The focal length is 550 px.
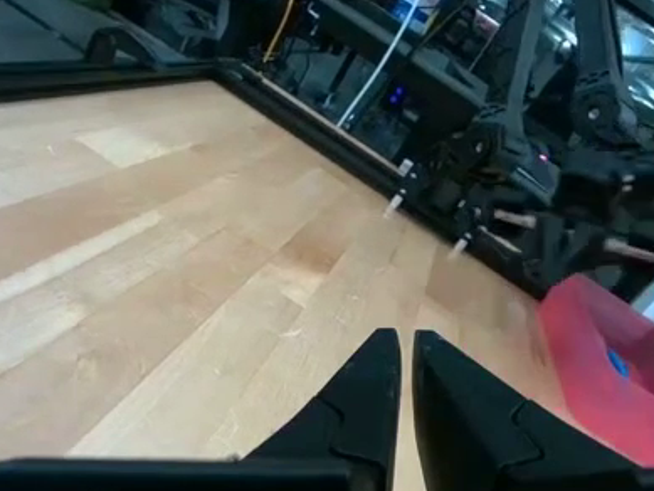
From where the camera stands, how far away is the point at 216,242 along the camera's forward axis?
44.2 cm

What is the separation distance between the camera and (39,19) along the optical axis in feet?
10.205

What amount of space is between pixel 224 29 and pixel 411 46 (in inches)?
60.66

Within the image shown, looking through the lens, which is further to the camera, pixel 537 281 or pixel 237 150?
pixel 537 281

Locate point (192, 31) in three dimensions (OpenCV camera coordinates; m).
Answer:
(-0.736, -1.176, 3.041)

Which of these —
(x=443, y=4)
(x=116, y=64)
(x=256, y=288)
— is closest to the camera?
(x=256, y=288)

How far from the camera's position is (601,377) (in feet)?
1.663

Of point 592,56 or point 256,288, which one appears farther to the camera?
point 592,56

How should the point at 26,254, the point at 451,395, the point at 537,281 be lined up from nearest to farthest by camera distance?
the point at 451,395 < the point at 26,254 < the point at 537,281

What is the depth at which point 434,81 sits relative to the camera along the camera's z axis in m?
1.120

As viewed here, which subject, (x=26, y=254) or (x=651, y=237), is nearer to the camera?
(x=26, y=254)

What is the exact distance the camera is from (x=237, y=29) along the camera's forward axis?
245.1 centimetres

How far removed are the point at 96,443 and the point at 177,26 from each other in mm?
3277

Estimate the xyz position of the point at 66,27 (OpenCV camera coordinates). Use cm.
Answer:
(-147.9, -123.7, 316.9)

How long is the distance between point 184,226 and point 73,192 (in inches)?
3.27

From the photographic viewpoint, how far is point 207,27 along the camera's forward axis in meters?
2.991

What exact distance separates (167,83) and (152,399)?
0.490 m

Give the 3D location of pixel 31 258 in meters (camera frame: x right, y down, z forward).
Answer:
(-0.173, 0.008, 0.324)

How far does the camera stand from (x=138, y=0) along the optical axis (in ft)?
11.046

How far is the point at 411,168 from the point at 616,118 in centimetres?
30.8

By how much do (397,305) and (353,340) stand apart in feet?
0.332

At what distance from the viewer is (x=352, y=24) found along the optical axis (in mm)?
1177

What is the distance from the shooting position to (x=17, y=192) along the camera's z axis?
365mm
